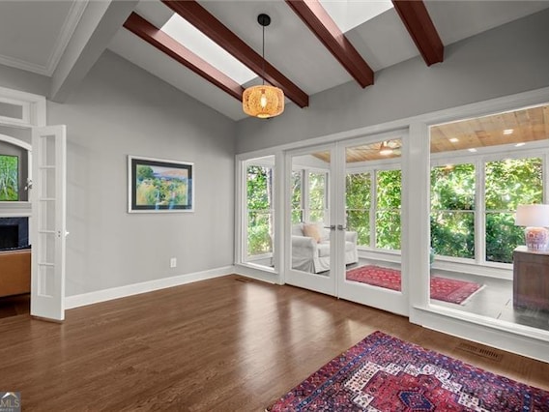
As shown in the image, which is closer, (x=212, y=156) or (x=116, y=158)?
(x=116, y=158)

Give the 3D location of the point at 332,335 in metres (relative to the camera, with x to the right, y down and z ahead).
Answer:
(0.55, 1.25, 2.85)

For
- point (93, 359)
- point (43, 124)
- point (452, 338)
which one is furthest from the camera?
point (43, 124)

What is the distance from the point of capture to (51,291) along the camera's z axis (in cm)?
344

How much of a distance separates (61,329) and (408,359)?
3.32m

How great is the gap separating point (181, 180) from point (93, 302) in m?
2.06

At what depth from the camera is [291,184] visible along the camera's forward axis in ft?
15.0

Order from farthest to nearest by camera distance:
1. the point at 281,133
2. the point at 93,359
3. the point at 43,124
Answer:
1. the point at 281,133
2. the point at 43,124
3. the point at 93,359

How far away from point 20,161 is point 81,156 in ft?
8.96

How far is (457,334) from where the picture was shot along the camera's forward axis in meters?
2.85

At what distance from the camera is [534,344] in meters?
2.46

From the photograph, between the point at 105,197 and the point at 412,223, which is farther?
the point at 105,197

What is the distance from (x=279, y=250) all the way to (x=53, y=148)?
3.32 meters

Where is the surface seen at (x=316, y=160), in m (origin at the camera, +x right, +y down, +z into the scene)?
(0.61, -0.67, 4.30)

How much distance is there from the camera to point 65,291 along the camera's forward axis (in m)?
3.57

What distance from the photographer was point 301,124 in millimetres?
4351

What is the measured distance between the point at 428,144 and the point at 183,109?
3.59m

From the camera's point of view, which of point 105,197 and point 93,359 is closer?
point 93,359

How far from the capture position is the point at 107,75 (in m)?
3.89

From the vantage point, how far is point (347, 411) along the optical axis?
1802 mm

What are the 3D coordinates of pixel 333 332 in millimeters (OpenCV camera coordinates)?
(587, 1247, 2913)

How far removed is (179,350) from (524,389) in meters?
2.59

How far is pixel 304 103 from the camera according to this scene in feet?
13.9
